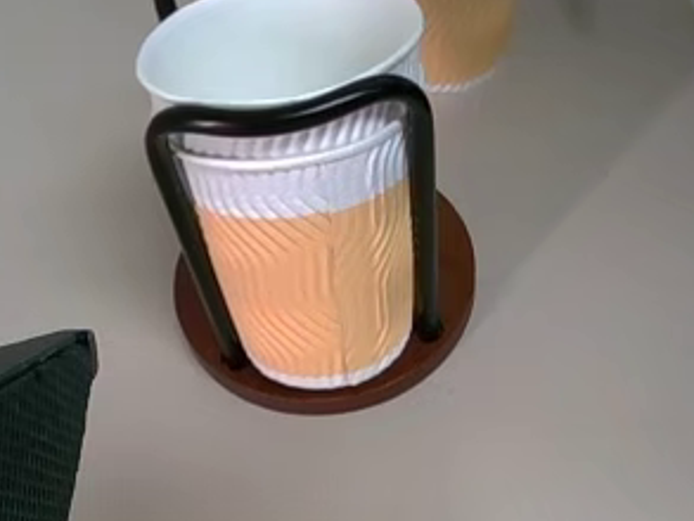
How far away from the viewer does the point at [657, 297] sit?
About 31.4 centimetres.
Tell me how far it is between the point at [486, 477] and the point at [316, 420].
About 5.6 centimetres.
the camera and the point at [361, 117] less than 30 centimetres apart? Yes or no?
Yes.
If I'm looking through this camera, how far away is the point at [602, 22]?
About 39.3 centimetres.
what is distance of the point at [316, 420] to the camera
About 29.7 centimetres.
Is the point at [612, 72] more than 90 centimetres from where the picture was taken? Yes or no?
No.
